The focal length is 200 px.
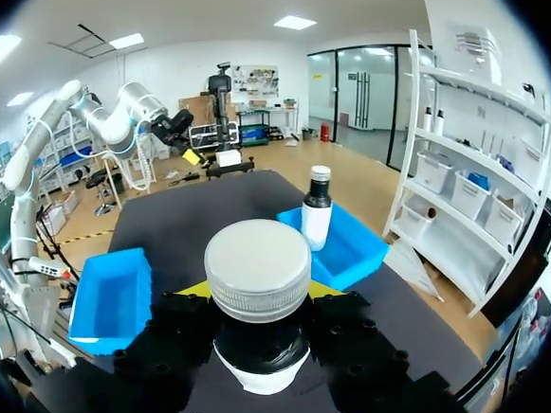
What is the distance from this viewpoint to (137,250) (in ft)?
1.148

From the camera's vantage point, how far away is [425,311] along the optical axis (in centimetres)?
29.7

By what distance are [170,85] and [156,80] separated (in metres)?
0.326

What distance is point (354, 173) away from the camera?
2889 mm

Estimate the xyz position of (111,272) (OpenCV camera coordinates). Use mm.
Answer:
(-387, 157, 338)

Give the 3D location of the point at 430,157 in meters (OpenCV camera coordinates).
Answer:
(1.123, -0.354, 1.105)

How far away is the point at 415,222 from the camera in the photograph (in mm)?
1281

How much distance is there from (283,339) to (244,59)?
4.832 m

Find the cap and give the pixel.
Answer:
(259, 270)

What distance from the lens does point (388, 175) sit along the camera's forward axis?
288.2 centimetres

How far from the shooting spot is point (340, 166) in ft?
10.298

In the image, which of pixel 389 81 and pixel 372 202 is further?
pixel 389 81

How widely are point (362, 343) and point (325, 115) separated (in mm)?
4992

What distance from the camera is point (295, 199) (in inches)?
27.29

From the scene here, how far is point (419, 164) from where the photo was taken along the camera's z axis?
118.4 cm

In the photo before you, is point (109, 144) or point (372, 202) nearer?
point (109, 144)

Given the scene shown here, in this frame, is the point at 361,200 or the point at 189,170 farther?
the point at 189,170

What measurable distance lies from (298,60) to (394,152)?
3201 millimetres
